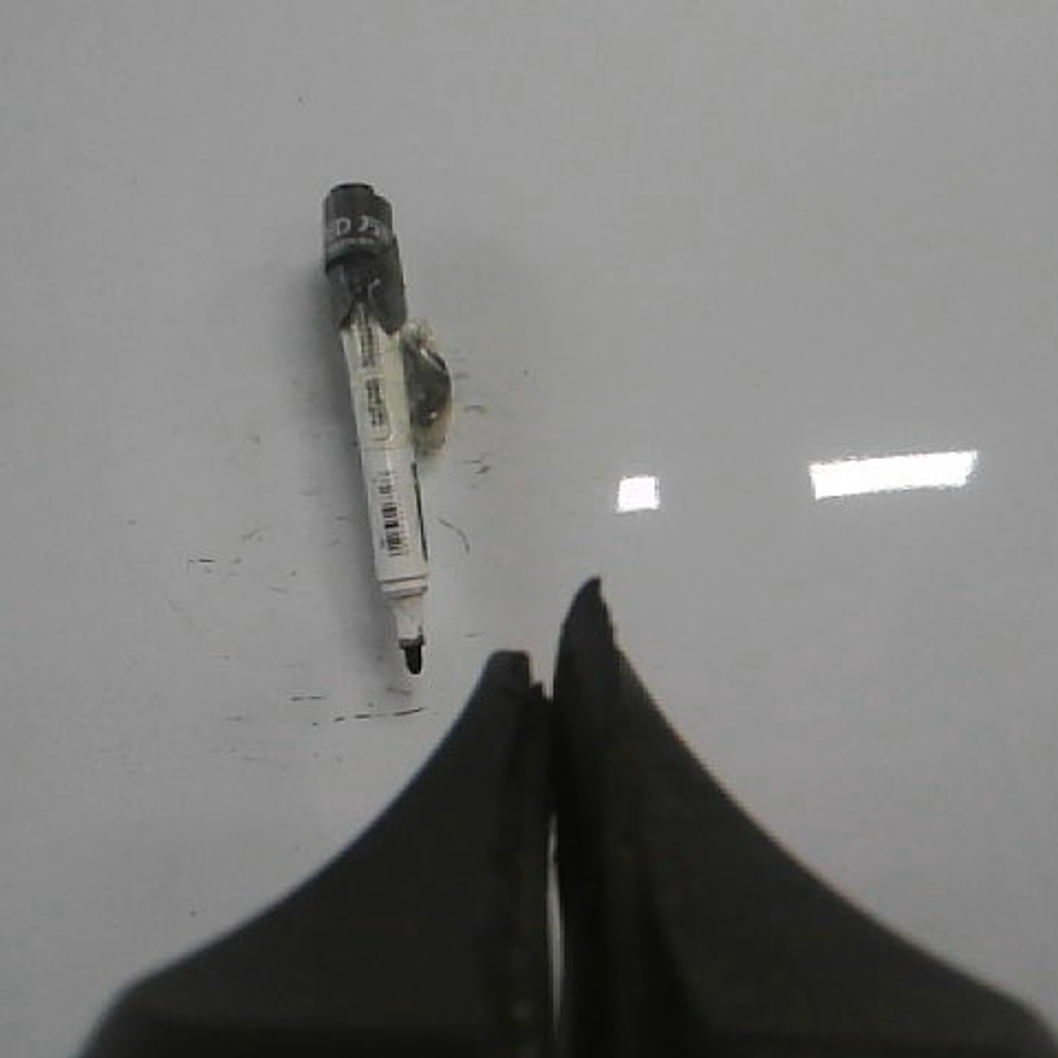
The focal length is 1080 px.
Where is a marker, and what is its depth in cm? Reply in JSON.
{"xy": [362, 247], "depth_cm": 30.2}
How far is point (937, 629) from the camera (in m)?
0.323
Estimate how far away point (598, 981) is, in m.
0.075
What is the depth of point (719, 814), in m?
0.081
